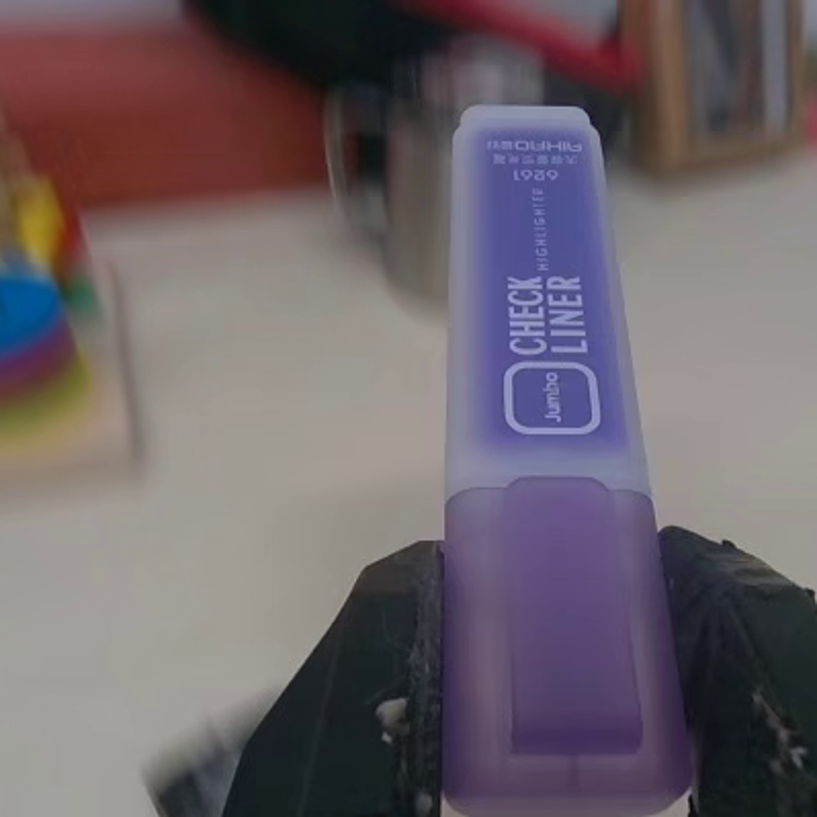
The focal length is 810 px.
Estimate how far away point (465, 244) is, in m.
0.136
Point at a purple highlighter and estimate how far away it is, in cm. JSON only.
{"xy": [564, 721], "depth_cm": 8.4}
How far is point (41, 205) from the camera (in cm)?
29.2
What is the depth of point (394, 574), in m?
0.092
